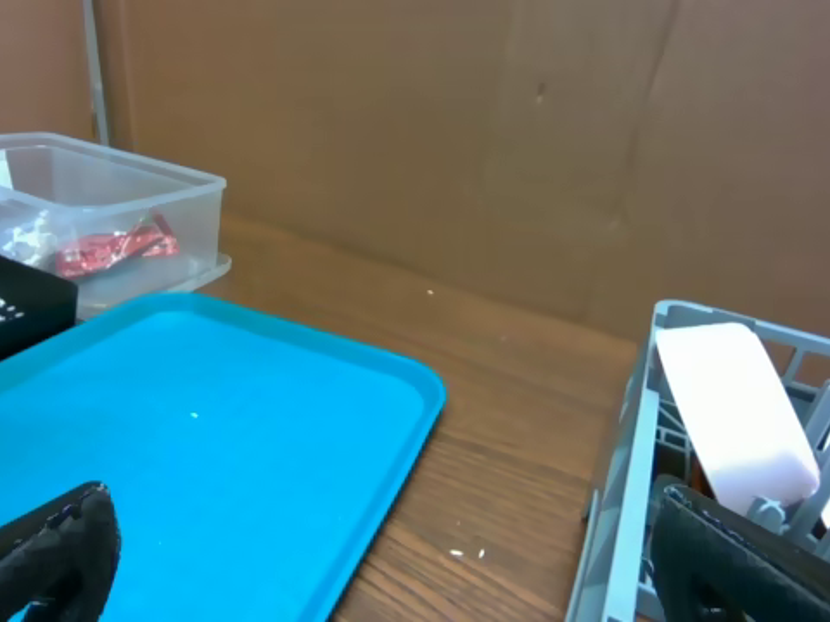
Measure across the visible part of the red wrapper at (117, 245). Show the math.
Physical size ≈ 10.1 cm
Endpoints: (56, 260), (170, 233)
Apparent size = √((170 − 56)² + (260 − 233)²) = 117 px
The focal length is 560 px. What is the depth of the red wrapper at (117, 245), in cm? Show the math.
Distance = focal length × physical size ÷ apparent size = 560 × 10.1 ÷ 117 = 48.3 cm
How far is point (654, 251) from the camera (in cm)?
55.7
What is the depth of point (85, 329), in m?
0.463
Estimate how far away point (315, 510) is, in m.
0.332
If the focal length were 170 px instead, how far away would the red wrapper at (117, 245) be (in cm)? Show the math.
Distance = focal length × physical size ÷ apparent size = 170 × 10.1 ÷ 117 = 14.7 cm
